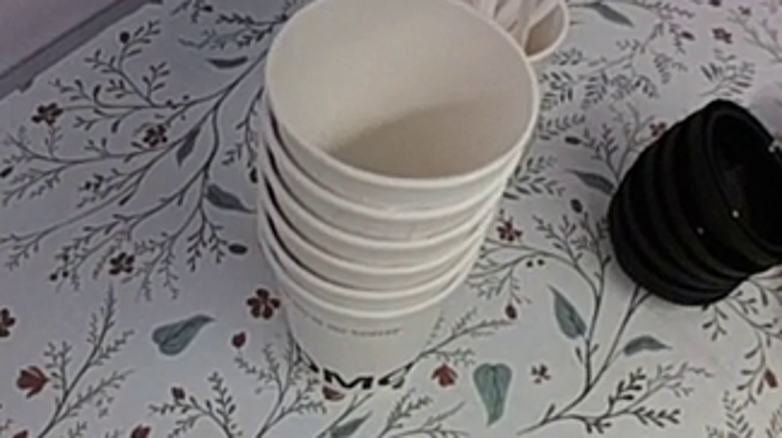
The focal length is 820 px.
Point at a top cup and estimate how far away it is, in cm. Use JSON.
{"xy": [405, 102], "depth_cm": 30.5}
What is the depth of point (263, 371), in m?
0.396
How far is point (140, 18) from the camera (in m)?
0.539
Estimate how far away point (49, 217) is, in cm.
43.7
